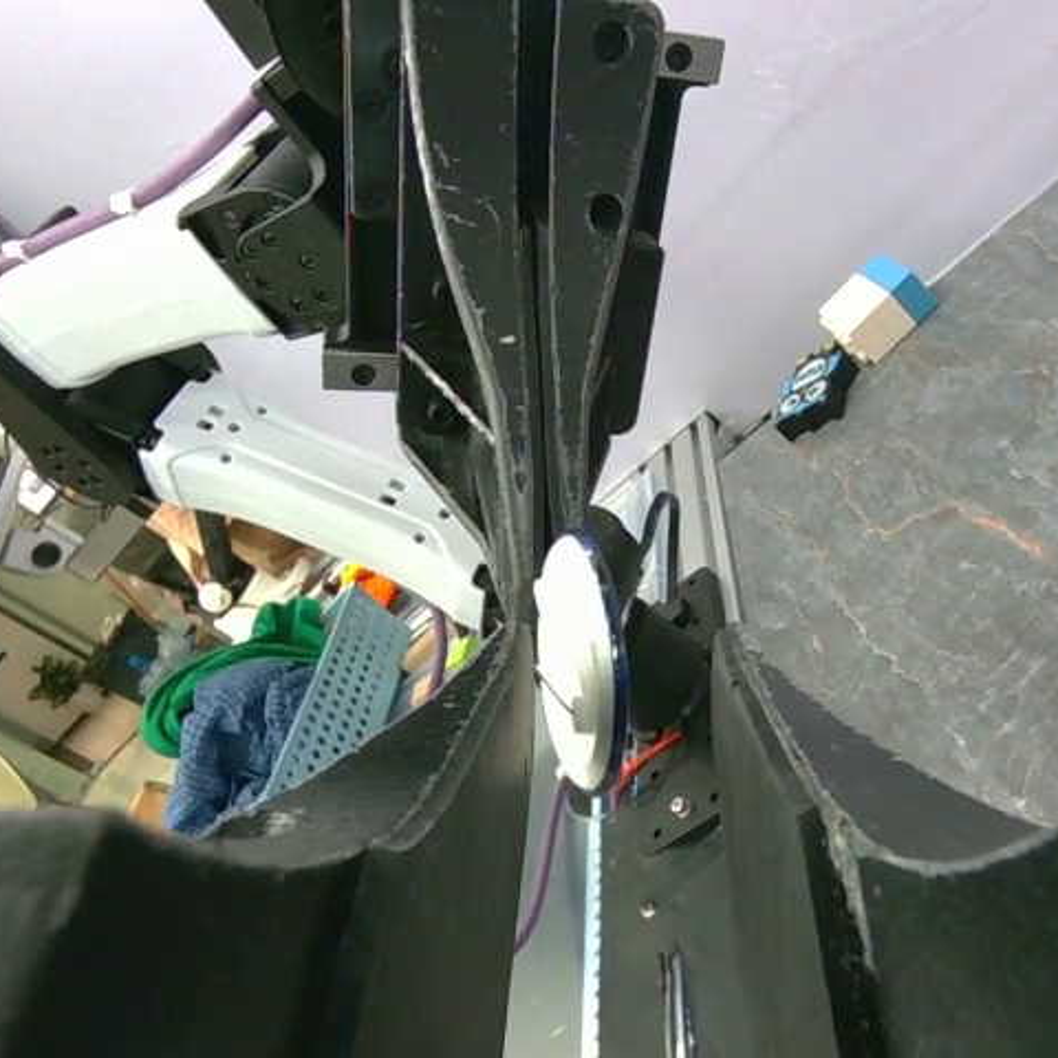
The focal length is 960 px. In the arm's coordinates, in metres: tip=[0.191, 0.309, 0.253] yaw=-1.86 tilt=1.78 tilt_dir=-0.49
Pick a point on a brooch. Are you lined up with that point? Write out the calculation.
Brooch: pixel (578, 662)
Going straight down, the gripper lands at: (622, 639)
Offset right in the image ≈ -0.010 m
Offset up in the image ≈ 0.001 m
Image right, in the arm's axes = (cos(yaw), sin(yaw)) = (cos(-1.86), sin(-1.86)) = (-0.285, -0.958)
Image up, in the arm's axes = (-sin(yaw), cos(yaw)) = (0.958, -0.285)
Move = offset right × image right + offset up × image up = -0.010 × (-0.285, -0.958) + 0.001 × (0.958, -0.285) = (0.004, 0.009) m
Target = tip + move = (0.191, 0.309) + (0.004, 0.009) = (0.195, 0.318) m
Length of the move = √(0.004² + 0.009²) = 0.010 m
Lined up (within 0.02 m)? 0.010 < 0.02, so yes
